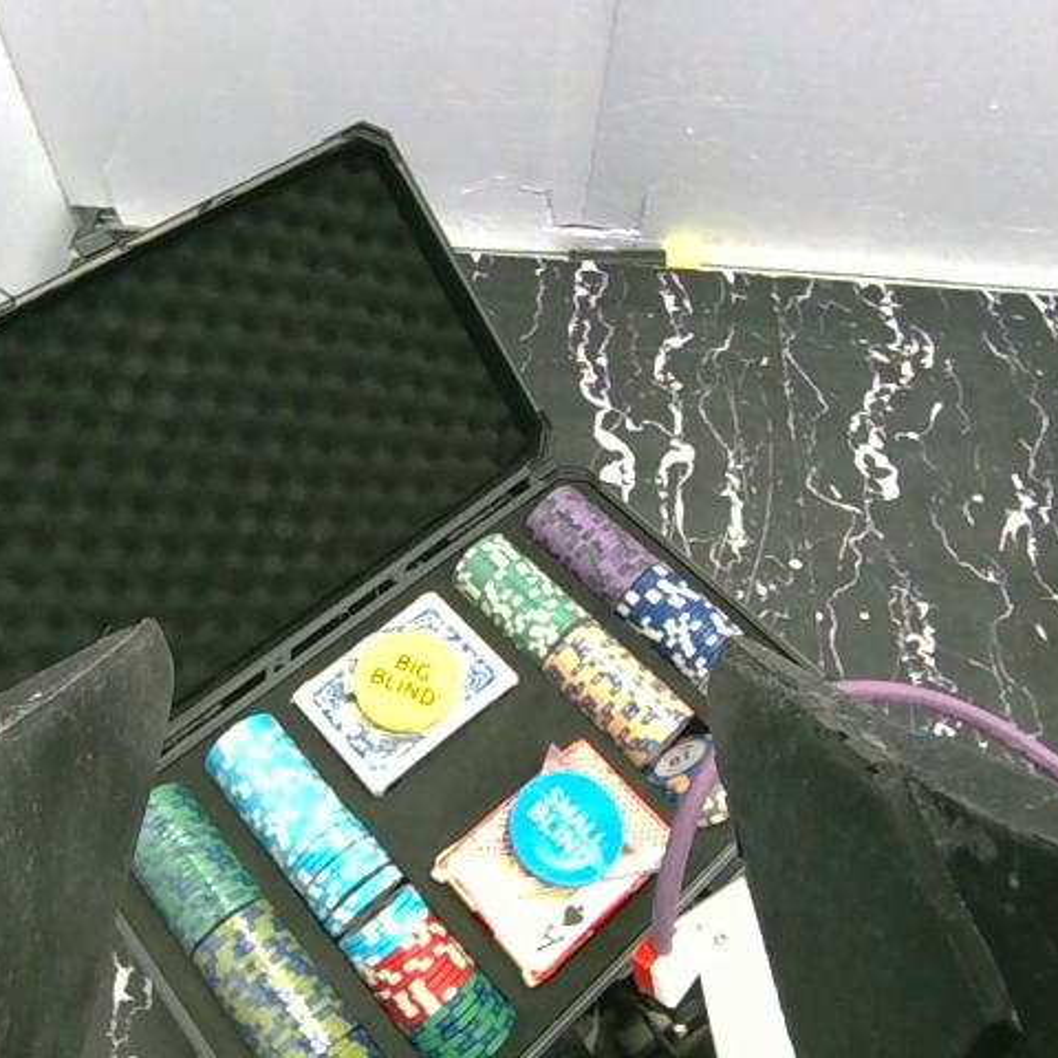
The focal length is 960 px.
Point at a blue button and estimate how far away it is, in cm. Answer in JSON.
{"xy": [565, 814], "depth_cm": 41.2}
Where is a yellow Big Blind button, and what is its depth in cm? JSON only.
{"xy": [408, 677], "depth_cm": 44.9}
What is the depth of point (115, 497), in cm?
46.6
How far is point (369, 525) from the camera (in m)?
0.52
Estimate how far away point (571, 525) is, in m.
0.51
